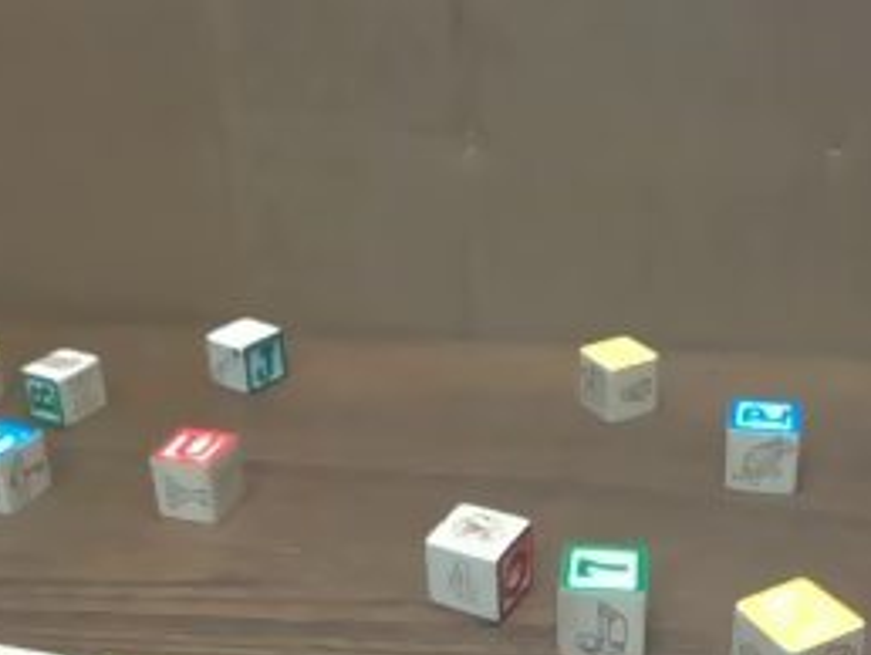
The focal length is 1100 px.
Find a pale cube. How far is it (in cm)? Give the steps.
Position in the image: (795, 626)
Edges: (734, 651), (862, 651)
Size in pixels = 862 - 734 = 128 px
True size: about 3.9 cm
Distance = focal length * true size / size in pixels = 1100 * 3.9 / 128 = 33.5 cm
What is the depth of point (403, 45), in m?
0.590
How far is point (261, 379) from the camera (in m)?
0.604
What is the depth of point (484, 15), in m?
0.570
